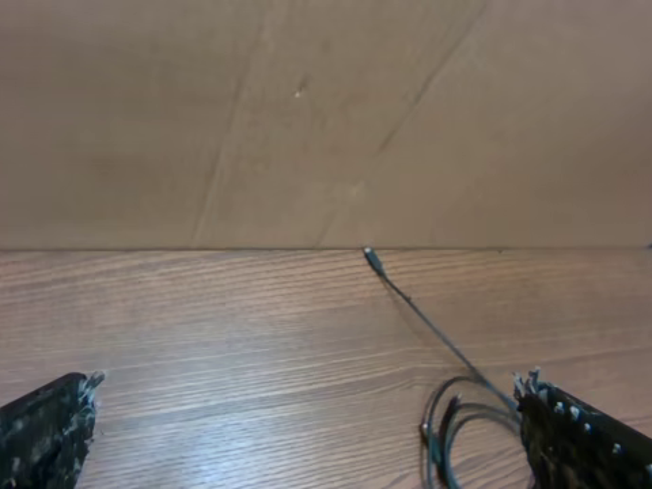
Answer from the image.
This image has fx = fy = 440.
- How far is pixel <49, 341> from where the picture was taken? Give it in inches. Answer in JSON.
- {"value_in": 15.0}
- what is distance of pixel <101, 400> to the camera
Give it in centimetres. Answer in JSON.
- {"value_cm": 37.4}
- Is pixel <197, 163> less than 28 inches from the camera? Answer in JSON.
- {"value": true}
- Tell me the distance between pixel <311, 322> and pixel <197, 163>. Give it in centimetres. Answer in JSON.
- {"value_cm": 21.7}
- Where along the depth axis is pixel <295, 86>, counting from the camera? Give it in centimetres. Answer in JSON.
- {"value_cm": 31.7}
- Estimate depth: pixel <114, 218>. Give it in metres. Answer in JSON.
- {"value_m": 0.401}
